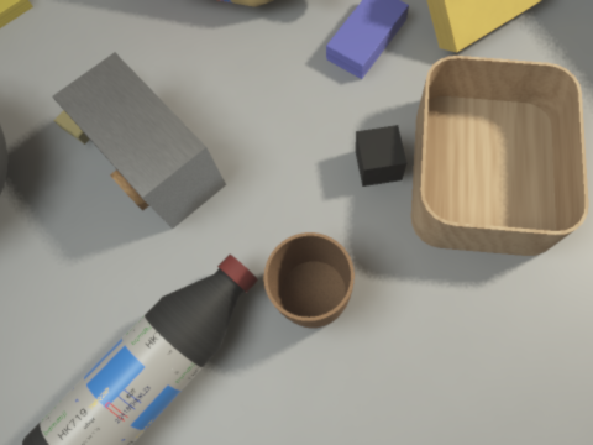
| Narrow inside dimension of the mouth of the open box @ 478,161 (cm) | 11.9 |
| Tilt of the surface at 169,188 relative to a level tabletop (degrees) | 90 |
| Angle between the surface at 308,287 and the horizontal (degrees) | 0 |
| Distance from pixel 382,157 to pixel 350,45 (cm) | 12.2 |
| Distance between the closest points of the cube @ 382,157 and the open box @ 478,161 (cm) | 0.9 |
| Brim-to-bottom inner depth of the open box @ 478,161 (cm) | 5.7 |
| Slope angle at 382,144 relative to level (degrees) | 0 |
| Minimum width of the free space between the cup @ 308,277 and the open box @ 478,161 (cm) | 6.7 |
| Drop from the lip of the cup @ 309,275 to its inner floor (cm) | 6.0 |
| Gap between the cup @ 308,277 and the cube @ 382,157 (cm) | 7.1 |
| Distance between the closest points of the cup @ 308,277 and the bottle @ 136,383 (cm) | 1.1 |
